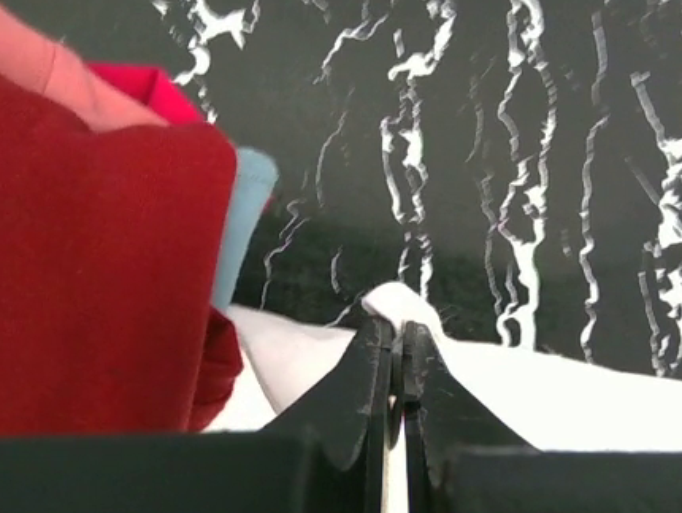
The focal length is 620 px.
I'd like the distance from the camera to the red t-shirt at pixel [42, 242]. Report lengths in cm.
11.4 centimetres

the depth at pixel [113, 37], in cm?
22.8 centimetres

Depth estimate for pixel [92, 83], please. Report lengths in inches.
7.0 inches

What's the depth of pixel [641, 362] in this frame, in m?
0.285 metres

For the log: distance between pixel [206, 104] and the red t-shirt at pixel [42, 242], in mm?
133 millimetres

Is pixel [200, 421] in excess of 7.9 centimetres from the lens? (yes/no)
yes

